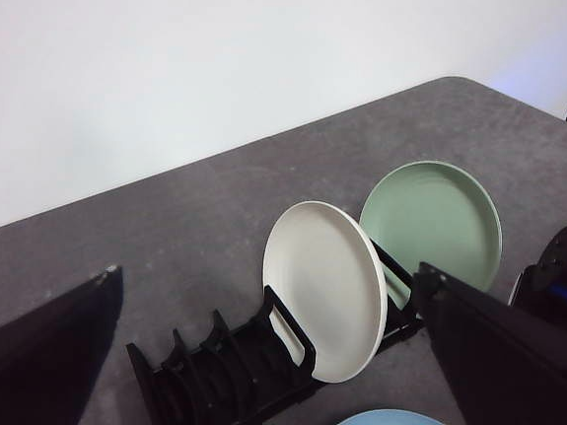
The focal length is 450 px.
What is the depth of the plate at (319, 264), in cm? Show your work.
Real size ≈ 18.8 cm
Edge pixels: (288, 209), (369, 360)
Apparent size = √((369 − 288)² + (360 − 209)²) = 171 px
Distance = focal length × real size / apparent size = 450 × 18.8 / 171 = 49.5 cm
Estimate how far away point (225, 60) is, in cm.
83.0
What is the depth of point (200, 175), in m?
0.882
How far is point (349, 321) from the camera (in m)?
0.492
